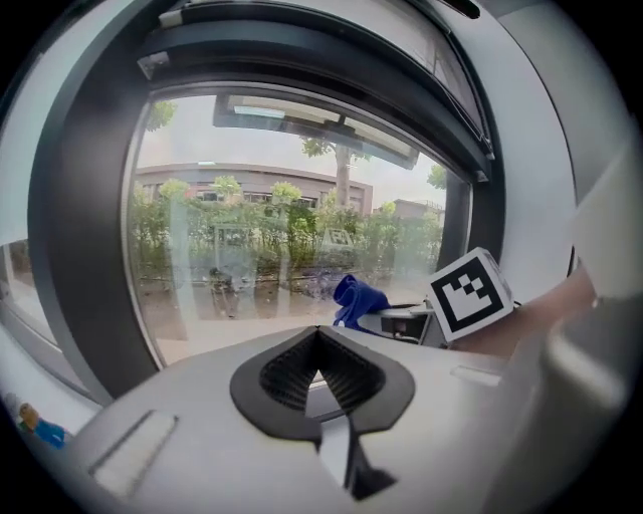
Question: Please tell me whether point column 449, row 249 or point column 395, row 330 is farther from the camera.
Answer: Point column 449, row 249 is further away.

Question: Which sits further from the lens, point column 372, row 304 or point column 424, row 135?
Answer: That would be point column 424, row 135.

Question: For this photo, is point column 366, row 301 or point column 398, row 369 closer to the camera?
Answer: The nearer one is point column 398, row 369.

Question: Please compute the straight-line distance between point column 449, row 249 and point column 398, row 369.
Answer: Best guess: 64.1 cm.

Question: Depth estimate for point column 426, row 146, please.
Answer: Around 26.8 cm.

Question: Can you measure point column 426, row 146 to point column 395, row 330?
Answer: Around 39.9 cm, point to point.

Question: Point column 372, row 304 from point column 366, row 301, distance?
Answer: Roughly 1.3 cm.

